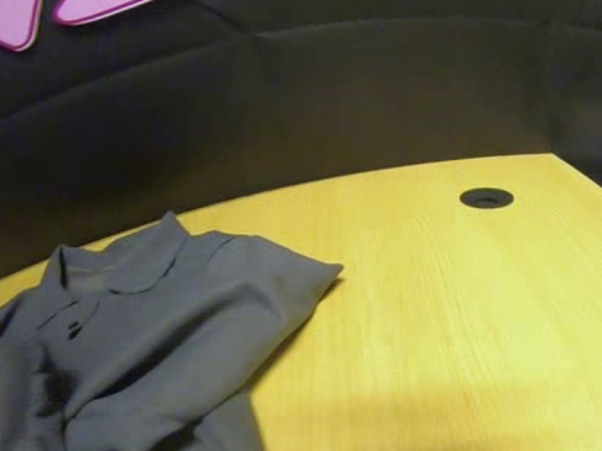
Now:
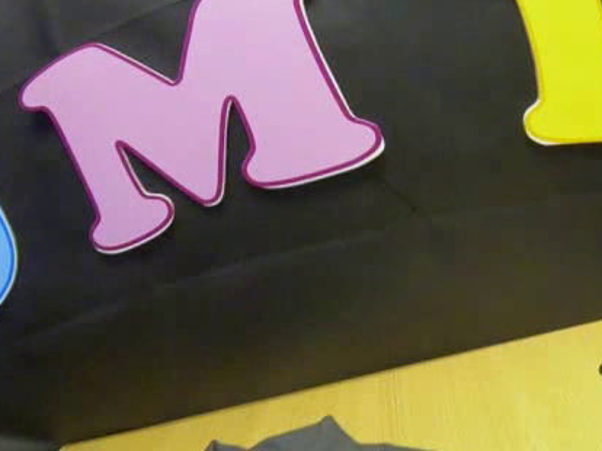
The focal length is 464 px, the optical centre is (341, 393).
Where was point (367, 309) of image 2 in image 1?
[189, 137]
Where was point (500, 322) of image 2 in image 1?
[348, 151]
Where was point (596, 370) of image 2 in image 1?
[457, 197]
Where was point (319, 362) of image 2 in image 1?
[144, 201]
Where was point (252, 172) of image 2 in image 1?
[62, 14]
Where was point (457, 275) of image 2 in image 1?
[291, 97]
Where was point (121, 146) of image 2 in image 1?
out of view
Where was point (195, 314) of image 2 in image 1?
[16, 161]
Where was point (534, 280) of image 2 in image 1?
[387, 104]
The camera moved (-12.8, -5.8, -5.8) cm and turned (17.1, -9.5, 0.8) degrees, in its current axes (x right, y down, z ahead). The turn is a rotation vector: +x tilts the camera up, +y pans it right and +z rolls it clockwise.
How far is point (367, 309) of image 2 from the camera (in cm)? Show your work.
In image 1: (189, 137)
Lens distortion: too large to triangulate
Depth ≈ 58.7 cm
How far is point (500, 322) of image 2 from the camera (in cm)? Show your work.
In image 1: (348, 151)
Lens distortion: too large to triangulate
Depth ≈ 60.2 cm
